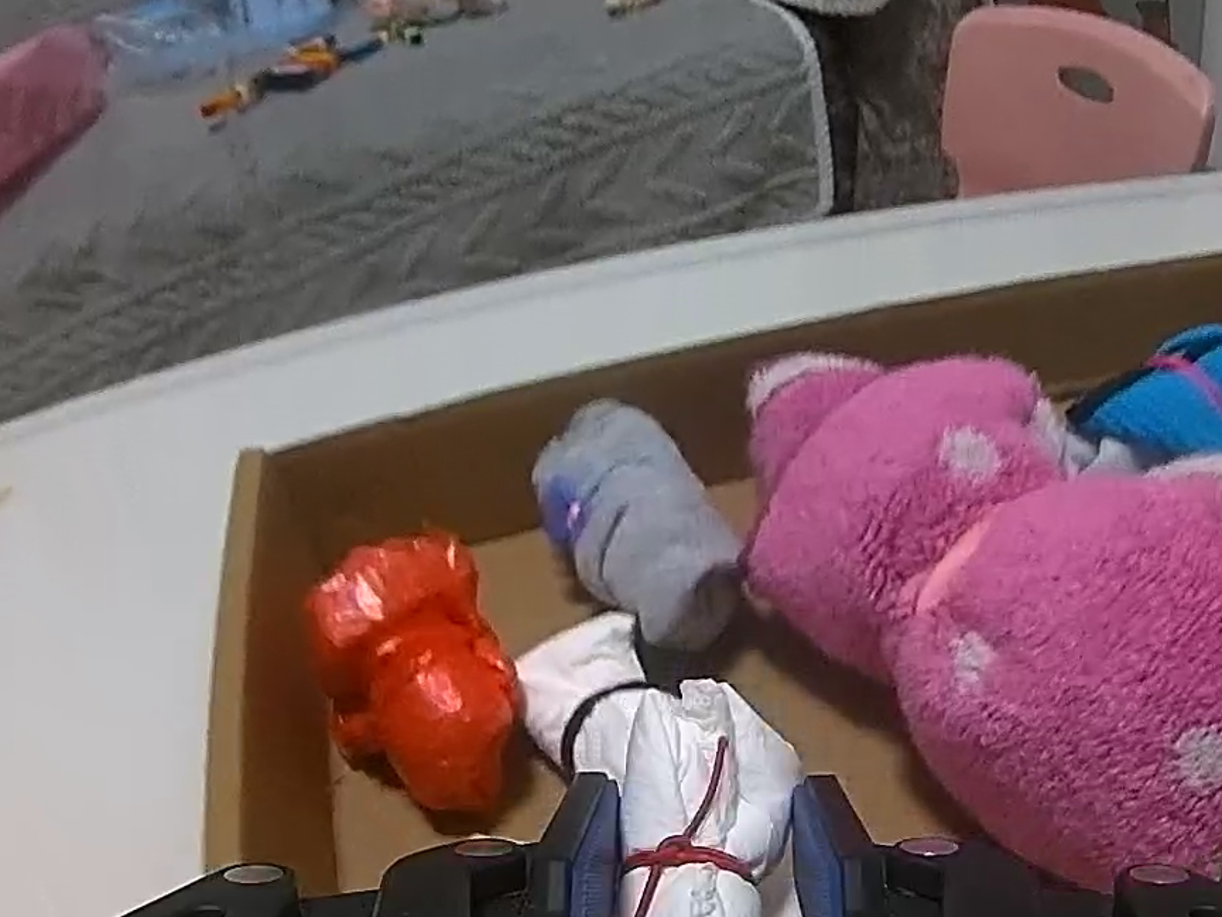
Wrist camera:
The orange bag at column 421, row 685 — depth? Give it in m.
About 0.202 m from the camera.
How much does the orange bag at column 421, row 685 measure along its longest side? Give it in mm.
About 56 mm, I think.
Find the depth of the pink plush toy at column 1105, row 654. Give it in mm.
I'd say 165 mm.
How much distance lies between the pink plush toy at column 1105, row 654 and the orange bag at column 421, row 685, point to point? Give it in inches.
I'd say 5.0 in.
